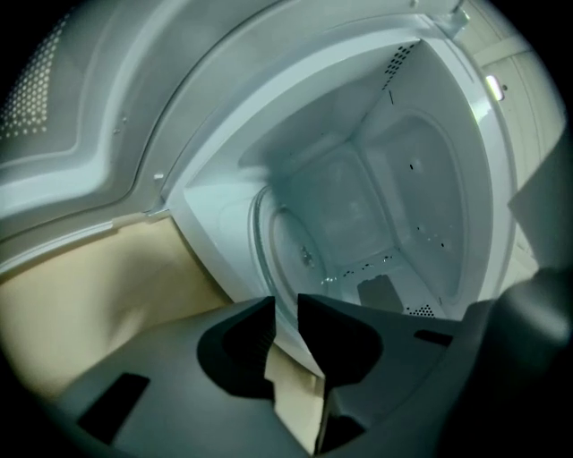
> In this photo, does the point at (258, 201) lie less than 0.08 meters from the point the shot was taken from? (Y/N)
N
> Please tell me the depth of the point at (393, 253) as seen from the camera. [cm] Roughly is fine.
The depth is 27 centimeters.
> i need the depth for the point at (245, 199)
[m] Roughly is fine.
About 0.14 meters from the camera.
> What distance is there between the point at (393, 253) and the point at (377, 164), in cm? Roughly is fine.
Approximately 21 centimeters.
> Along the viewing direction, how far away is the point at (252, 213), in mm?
144 millimeters.
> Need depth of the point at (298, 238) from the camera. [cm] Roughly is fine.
I'd say 23 centimeters.
